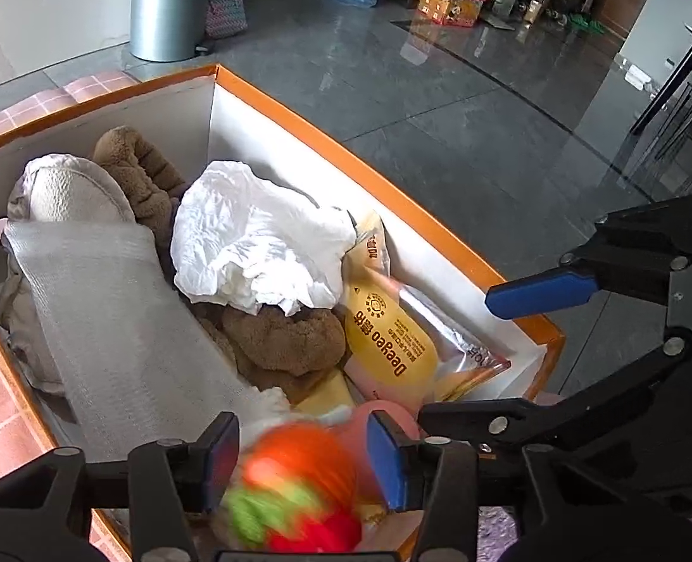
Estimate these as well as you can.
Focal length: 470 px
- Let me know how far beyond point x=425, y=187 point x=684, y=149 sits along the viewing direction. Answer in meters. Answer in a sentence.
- My estimate is 1.088 metres.
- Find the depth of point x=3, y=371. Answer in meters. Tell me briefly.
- Depth: 0.230 metres.
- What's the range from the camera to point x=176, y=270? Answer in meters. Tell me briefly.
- 0.239 metres, roughly.
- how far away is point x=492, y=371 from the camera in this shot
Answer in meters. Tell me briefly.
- 0.254 metres or so.
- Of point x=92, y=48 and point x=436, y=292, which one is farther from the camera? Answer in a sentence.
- Point x=92, y=48 is more distant.
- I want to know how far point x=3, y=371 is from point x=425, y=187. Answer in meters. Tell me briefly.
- Roughly 1.121 metres in a straight line.
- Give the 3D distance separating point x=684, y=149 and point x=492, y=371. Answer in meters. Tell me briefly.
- Best guess: 3.031 metres.
